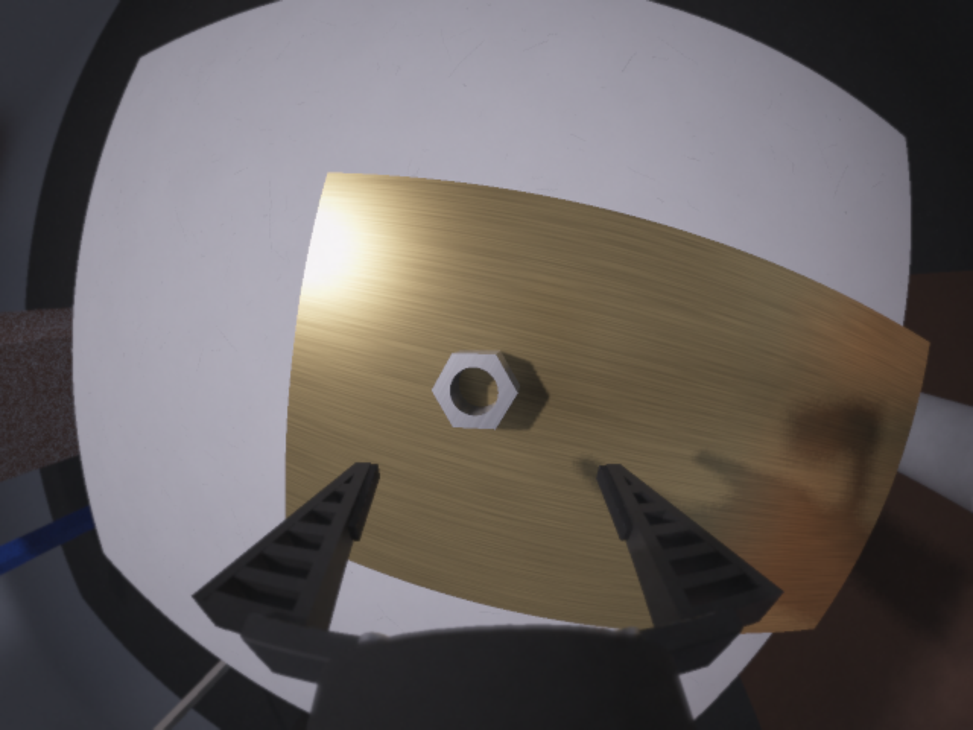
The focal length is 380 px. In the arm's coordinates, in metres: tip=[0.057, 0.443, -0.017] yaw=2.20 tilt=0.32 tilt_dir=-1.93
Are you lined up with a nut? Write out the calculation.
Nut: pixel (459, 403)
Spot straight below the gripper: (513, 409)
Offset right in the picture ~ -0.023 m
Offset up in the picture ~ 0.003 m
Picture right, in the arm's axes = (cos(yaw), sin(yaw)) = (cos(2.20), sin(2.20)) = (-0.589, 0.808)
Picture up, in the arm's axes = (-sin(yaw), cos(yaw)) = (-0.808, -0.589)
Move = offset right * picture right + offset up * picture up = -0.023 * (-0.589, 0.808) + 0.003 * (-0.808, -0.589) = (0.011, -0.020) m
Goal = tip + move = (0.057, 0.443) + (0.011, -0.020) = (0.068, 0.423) m
Distance to move = sqrt(0.011**2 + (-0.020)**2) = 0.023 m
Lined up (within 0.02 m)? 0.023 >= 0.02, so no
